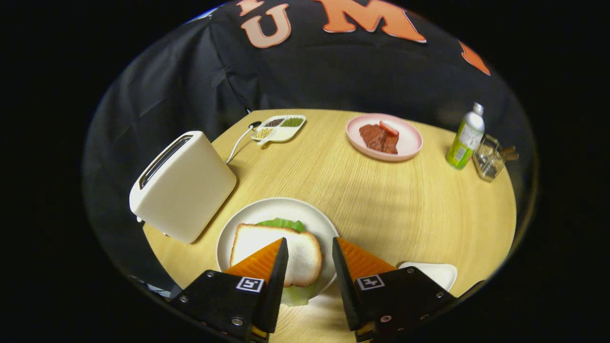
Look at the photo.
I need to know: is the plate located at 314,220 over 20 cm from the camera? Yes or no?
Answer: Yes.
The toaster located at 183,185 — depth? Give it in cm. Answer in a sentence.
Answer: The toaster located at 183,185 is at a depth of 20.3 cm.
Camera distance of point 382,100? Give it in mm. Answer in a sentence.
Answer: Looking through the camera, point 382,100 is about 482 mm away.
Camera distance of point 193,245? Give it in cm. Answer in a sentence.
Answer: In camera coordinates, point 193,245 has a depth of 24.4 cm.
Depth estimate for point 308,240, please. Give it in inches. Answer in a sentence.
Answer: Along the camera's viewing axis, point 308,240 is 7.3 in out.
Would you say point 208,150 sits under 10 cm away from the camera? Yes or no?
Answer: No.
